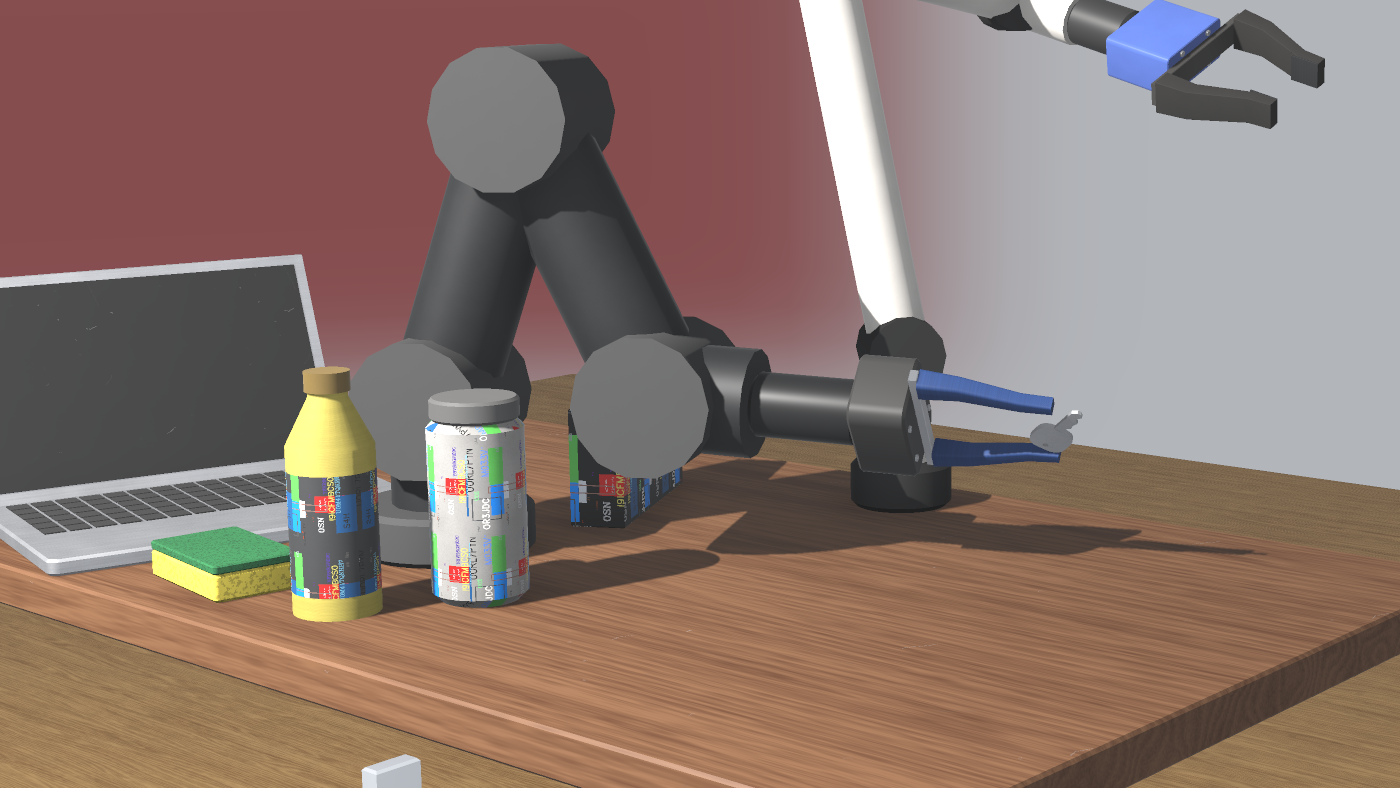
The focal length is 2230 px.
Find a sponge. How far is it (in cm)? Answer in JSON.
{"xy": [223, 563], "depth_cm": 148.3}
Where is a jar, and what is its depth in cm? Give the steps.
Location: (477, 497)
Opposite edges: (473, 389), (480, 607)
Apparent size = sqrt((480 - 473)^2 + (607 - 389)^2) = 218 px
Actual size ≈ 14.2 cm
Distance = focal length * actual size / apparent size = 2230 * 14.2 / 218 = 145.3 cm
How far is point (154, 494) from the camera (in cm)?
175.9
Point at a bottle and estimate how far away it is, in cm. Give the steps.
Location: (332, 504)
Opposite edges: (325, 367), (338, 620)
Apparent size = sqrt((338 - 325)^2 + (620 - 367)^2) = 253 px
Actual size ≈ 16.3 cm
Distance = focal length * actual size / apparent size = 2230 * 16.3 / 253 = 143.7 cm
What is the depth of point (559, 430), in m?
2.06
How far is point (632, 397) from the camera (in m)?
1.52
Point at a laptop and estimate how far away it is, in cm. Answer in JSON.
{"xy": [149, 405], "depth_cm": 180.9}
